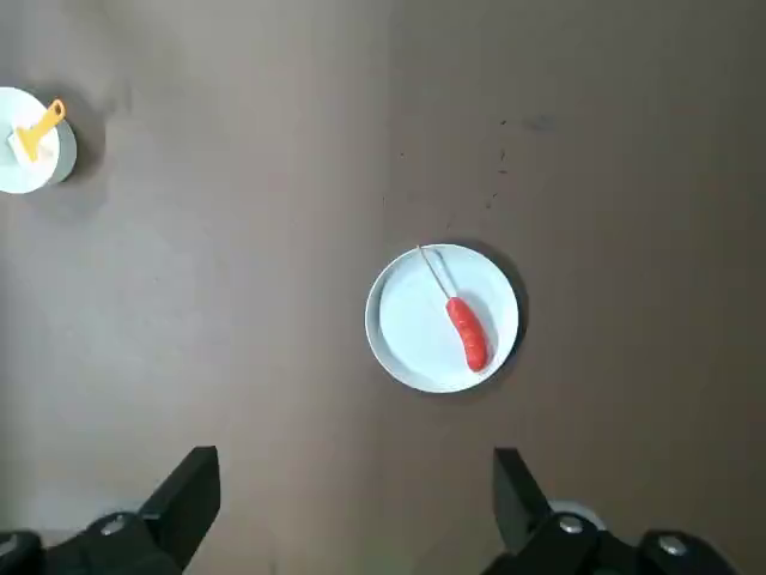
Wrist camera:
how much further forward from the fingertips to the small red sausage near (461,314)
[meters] Still 0.390 m.
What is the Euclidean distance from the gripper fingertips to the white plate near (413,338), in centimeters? My estimate: 42.4 cm.
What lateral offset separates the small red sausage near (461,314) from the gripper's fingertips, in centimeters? Just about 9.7 cm right.
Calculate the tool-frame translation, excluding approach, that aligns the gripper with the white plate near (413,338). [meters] The gripper should go 0.043 m right and 0.055 m down.
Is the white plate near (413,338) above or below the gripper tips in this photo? In the photo, the white plate near (413,338) is above the gripper tips.
